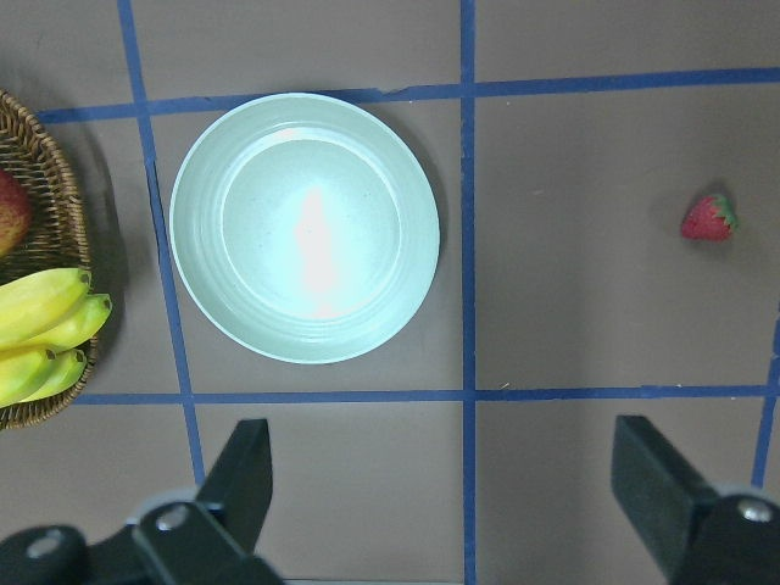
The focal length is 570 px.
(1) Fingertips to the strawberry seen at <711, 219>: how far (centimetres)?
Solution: That's about 32.1 cm.
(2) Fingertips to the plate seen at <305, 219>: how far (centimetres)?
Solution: That's about 29.6 cm.
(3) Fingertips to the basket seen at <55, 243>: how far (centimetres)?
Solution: That's about 40.4 cm.
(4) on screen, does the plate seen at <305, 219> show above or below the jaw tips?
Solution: The plate seen at <305, 219> appears above the jaw tips in the image.
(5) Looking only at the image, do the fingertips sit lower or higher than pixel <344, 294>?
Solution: In the image, the fingertips appear lower than pixel <344, 294>.
